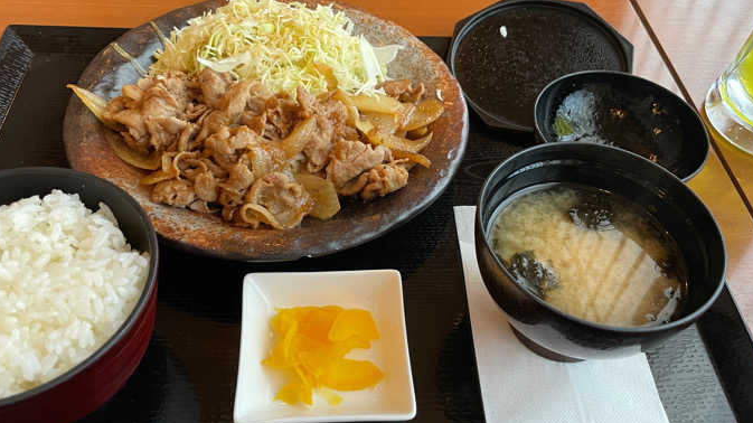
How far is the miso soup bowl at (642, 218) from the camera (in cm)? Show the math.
Opposite edges: (475, 251), (725, 251)
Real size ≈ 12.4 cm
Apparent size = 725 - 475 = 250 px
Focal length ≈ 680 px
Distance = focal length * real size / apparent size = 680 * 12.4 / 250 = 33.7 cm
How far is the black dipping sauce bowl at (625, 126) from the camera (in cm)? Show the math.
Opposite edges: (537, 95), (710, 143)
Real size ≈ 11.1 cm
Apparent size = sqrt((710 - 537)^2 + (143 - 95)^2) = 180 px
Distance = focal length * real size / apparent size = 680 * 11.1 / 180 = 41.9 cm
